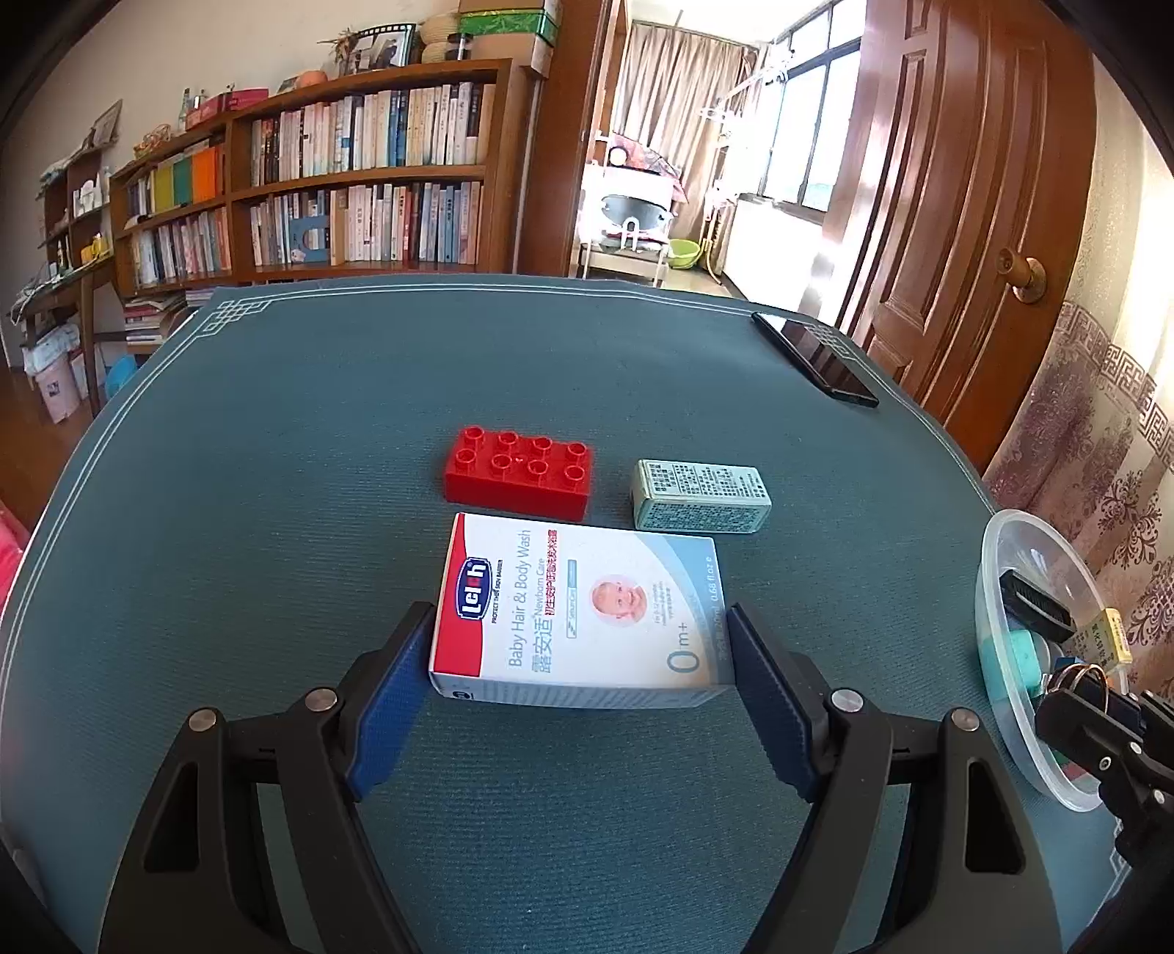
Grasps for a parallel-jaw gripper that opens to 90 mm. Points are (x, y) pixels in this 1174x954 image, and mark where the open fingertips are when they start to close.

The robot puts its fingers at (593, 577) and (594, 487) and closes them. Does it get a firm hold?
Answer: No

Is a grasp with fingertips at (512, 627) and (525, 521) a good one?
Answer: No

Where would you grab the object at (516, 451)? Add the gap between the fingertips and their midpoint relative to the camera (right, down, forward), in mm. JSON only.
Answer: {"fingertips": [[434, 471], [605, 498]], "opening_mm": 81, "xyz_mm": [-28, -3, 207]}

